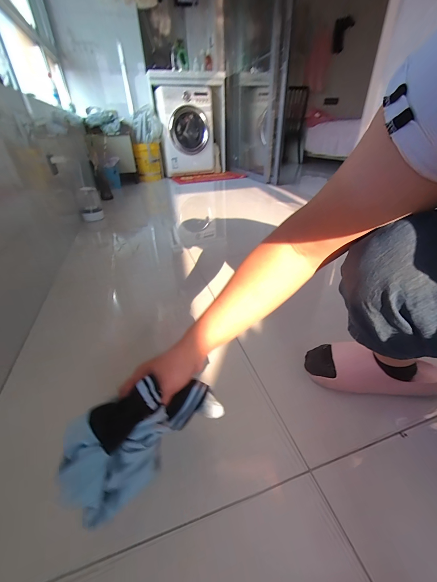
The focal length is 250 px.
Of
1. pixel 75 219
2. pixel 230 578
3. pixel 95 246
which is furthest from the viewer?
pixel 95 246

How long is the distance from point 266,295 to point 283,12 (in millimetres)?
2510

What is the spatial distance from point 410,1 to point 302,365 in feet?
5.029

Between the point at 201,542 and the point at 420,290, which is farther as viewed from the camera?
the point at 201,542

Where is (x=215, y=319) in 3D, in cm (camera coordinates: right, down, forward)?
(-0.4, 4.0, 34.7)

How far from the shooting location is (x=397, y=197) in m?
0.219

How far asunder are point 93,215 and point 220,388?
4.772 ft

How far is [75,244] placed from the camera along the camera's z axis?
1.612m

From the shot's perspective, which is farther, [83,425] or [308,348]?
[308,348]

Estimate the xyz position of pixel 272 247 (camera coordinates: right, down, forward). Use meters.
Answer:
(0.072, -0.058, 0.329)

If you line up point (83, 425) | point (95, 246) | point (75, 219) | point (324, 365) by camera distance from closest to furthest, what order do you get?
point (83, 425) → point (324, 365) → point (75, 219) → point (95, 246)

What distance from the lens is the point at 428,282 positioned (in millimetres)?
214

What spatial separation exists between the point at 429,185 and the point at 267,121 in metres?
2.704

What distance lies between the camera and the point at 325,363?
54.5cm

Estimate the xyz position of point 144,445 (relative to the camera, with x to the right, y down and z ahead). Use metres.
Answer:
(-0.085, 0.177, 0.282)

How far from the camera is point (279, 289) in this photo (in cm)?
34.3

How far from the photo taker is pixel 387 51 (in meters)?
1.093

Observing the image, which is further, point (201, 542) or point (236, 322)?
point (201, 542)

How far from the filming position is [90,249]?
1.741m

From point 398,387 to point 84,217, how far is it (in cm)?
173.7

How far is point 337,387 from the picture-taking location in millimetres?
522

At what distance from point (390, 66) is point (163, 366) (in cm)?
163.5

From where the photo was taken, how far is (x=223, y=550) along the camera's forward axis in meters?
0.392
